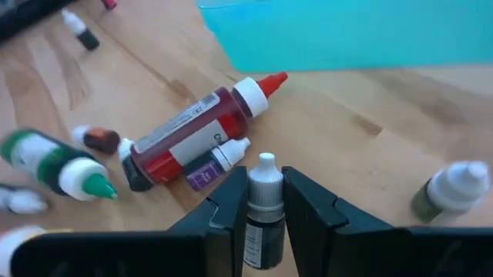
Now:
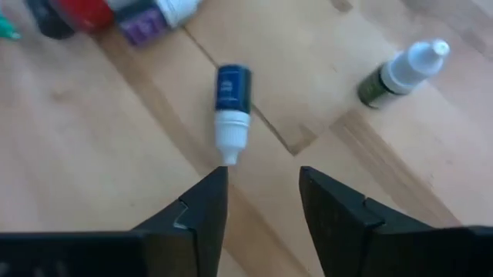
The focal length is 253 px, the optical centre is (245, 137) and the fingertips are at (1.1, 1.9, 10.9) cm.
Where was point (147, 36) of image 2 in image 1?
[207, 182]
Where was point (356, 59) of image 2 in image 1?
[401, 176]
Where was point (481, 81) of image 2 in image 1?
out of view
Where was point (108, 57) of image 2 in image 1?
[178, 201]
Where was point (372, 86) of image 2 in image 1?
[423, 203]
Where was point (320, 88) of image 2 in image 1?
[370, 208]
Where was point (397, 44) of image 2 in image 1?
[441, 156]
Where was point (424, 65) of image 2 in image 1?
[468, 186]
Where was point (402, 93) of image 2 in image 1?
[459, 211]
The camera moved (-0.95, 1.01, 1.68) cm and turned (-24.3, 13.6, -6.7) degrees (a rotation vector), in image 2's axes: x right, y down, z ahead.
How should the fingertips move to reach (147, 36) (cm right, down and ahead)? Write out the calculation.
Same point in image 1: (207, 182)
Lens distortion: small
Corrected for the turn = (207, 182) rotated by (24.3, -13.6, 6.7) degrees = (141, 63)
Parallax in y = 63 - 36 = 27 px
Pixels from centre = 63 - 137 = -74 px
Depth = (focal length * move down - pixels from centre * move ahead) / parallax = (253 * 1.01 - (-74) * 1.68) / 27 = (255.53 - (-124.32)) / 27 = 379.85 / 27 = 14.1 cm
Right of the camera = (x - centre x) * depth / focal length = (147 - 245) * 14.1 / 253 = -5.5 cm
Down from the camera = (y - centre y) * depth / focal length = (36 - 137) * 14.1 / 253 = -5.6 cm
From the fingertips = (right, down, depth) - fingertips = (-5.5, -5.6, 14.1) - (1.1, 1.9, 10.9) = (-6.6, -7.5, 3.2) cm
Would closing now pinch that exact spot? no
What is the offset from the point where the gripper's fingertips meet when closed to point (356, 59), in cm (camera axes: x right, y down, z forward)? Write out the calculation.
Same point in image 1: (401, 176)
Lens distortion: small
Corrected for the turn = (401, 176) rotated by (24.3, -13.6, 6.7) degrees = (329, 81)
Parallax in x = 329 - 356 = -27 px
Pixels from centre = 329 - 245 = 84 px
Depth = (focal length * move right - pixels from centre * move ahead) / parallax = (253 * (-0.95) - 84 * 1.68) / (-27) = (-240.35 - 141.12) / (-27) = -381.47 / (-27) = 14.1 cm
Right of the camera = (x - centre x) * depth / focal length = (356 - 245) * 14.1 / 253 = 6.2 cm
Down from the camera = (y - centre y) * depth / focal length = (59 - 137) * 14.1 / 253 = -4.3 cm
From the fingertips = (right, down, depth) - fingertips = (6.2, -4.3, 14.1) - (1.1, 1.9, 10.9) = (5.1, -6.2, 3.2) cm
Would closing now pinch that exact spot? no
